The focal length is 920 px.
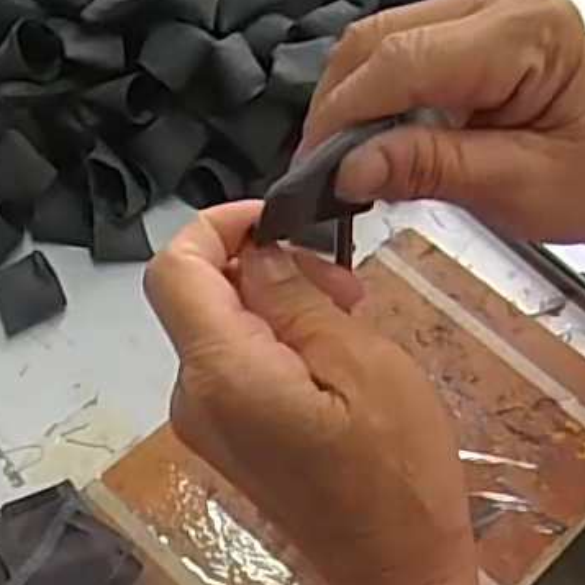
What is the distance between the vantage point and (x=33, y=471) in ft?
1.524

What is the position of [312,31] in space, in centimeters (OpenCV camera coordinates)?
(1.1, -15.4, 57.5)

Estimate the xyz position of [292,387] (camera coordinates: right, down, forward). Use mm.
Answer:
(0, 23, 220)

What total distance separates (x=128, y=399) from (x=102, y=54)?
0.197m

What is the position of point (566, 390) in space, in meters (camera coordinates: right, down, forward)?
(0.143, 0.053, 0.484)

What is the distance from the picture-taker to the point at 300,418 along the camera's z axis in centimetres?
22.0

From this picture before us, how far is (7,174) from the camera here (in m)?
0.533

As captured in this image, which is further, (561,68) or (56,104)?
(56,104)

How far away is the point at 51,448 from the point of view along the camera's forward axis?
473mm

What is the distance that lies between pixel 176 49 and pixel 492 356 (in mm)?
243

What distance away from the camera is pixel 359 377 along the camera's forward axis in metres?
0.224

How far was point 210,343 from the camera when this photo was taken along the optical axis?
0.735 ft

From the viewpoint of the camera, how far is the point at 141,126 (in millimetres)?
544

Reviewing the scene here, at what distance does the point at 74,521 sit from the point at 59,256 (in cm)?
18.5

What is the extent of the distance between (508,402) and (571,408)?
0.032 m

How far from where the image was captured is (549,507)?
0.453 m

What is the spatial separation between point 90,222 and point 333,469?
1.193 feet

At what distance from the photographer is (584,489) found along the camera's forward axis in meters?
0.456

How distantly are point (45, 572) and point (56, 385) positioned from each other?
12.7 cm
